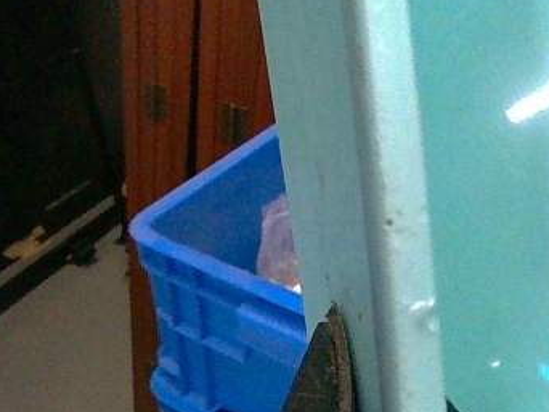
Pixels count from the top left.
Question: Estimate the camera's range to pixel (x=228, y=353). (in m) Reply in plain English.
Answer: Approximately 0.467 metres.

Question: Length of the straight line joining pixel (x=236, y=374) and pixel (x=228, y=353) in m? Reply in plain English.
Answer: It comes to 0.024 metres.

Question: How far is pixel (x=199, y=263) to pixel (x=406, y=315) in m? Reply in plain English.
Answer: That's roughly 0.387 metres.

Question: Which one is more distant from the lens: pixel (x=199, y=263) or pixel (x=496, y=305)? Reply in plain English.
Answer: The farther one is pixel (x=199, y=263).

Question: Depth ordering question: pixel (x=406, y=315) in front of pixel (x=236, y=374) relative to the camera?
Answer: Yes.

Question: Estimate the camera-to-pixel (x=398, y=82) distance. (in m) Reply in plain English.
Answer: Pixel (x=398, y=82) sits about 0.059 metres away.

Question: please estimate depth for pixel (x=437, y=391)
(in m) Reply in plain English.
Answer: The depth is 0.063 metres.

